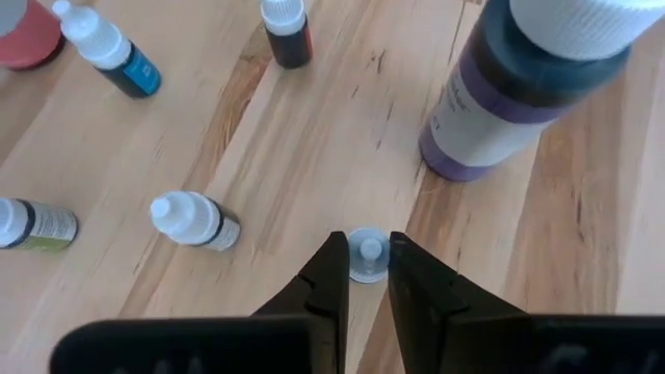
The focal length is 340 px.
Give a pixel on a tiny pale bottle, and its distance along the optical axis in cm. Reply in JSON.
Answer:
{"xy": [366, 254], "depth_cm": 9.6}

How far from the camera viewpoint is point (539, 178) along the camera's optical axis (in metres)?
0.15

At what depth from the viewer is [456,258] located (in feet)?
0.46

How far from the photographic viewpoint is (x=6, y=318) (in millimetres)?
136

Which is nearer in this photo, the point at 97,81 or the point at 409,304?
the point at 409,304

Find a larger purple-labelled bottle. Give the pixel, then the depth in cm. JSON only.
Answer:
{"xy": [499, 114], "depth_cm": 9.1}

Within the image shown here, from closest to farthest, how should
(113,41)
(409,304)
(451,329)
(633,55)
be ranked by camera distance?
(451,329)
(409,304)
(113,41)
(633,55)

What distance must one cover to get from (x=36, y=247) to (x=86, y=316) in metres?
0.03

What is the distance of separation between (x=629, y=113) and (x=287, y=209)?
0.16 m

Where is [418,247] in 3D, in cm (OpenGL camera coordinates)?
(2.2, -1.6, -9.2)

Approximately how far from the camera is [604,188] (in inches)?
5.72

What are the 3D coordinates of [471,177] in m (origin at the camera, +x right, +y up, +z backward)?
(0.055, 0.004, -0.140)

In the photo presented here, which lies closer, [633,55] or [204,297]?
[204,297]

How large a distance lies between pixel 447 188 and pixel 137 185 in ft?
0.45

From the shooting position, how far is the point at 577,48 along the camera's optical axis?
2.65 inches

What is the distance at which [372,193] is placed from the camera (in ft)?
0.48

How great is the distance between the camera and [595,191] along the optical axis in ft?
0.47

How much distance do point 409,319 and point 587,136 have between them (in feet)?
0.44

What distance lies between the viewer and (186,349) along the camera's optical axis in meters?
0.04
